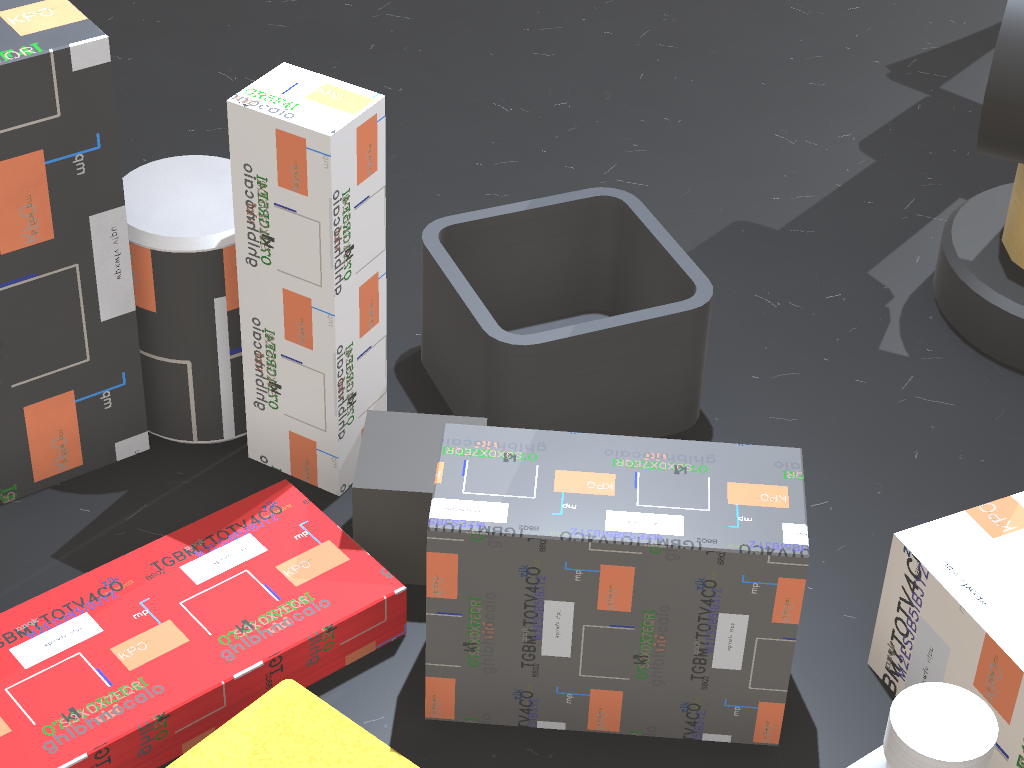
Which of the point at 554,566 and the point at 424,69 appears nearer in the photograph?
the point at 554,566

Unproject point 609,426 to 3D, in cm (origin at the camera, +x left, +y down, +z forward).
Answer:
(-4.3, 1.9, 88.2)

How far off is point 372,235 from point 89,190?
11.4 cm

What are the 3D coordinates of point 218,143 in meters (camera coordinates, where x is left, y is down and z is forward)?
(0.162, -0.133, 1.092)

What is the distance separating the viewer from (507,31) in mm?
1209

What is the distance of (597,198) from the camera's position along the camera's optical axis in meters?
0.932

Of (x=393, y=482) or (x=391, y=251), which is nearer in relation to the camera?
(x=393, y=482)

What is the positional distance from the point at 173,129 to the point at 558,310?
274 millimetres

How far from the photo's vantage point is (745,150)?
1.105 m

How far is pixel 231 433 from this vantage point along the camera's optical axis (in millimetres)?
879

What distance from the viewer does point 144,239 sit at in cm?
81.9

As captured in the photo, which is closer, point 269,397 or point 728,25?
point 269,397

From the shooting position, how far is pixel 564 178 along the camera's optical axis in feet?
3.526

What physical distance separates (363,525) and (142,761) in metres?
0.133

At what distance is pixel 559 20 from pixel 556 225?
327mm

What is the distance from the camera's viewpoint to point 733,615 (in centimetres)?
71.2

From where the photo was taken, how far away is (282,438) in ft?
2.813

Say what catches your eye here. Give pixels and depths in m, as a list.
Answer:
- box (310, 268): 0.792 m
